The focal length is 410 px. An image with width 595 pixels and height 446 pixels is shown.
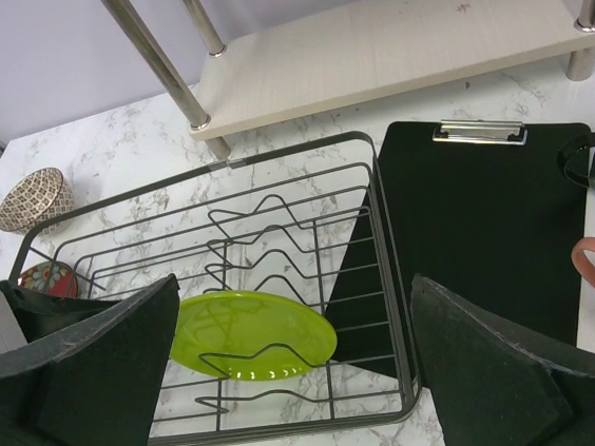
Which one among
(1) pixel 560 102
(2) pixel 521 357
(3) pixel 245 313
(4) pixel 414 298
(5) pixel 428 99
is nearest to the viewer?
(2) pixel 521 357

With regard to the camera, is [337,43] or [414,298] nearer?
[414,298]

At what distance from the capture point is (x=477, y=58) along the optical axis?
453 millimetres

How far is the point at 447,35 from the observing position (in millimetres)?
490

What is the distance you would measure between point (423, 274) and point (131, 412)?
0.343m

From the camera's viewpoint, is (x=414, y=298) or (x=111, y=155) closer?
(x=414, y=298)

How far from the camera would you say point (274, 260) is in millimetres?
475

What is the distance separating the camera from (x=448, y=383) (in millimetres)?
112

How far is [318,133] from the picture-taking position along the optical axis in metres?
0.566

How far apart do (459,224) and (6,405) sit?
419mm

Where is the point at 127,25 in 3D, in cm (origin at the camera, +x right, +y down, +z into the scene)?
(-17.9, -20.7, 43.4)

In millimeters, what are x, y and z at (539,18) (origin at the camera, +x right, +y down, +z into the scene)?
(268, -226, 454)

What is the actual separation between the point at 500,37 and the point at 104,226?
57.6 centimetres

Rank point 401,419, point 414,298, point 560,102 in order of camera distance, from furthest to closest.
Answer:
1. point 560,102
2. point 401,419
3. point 414,298

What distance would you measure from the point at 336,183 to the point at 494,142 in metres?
0.185

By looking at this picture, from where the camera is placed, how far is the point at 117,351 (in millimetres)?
100

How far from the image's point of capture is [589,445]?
60 mm

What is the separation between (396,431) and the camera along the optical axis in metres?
0.340

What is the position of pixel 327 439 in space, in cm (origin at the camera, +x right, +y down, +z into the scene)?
(2.6, 18.9, 35.5)

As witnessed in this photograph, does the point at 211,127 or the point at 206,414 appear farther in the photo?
the point at 211,127

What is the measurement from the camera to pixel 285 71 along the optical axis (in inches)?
21.92

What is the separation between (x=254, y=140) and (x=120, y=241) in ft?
0.783

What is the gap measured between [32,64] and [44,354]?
2.704ft
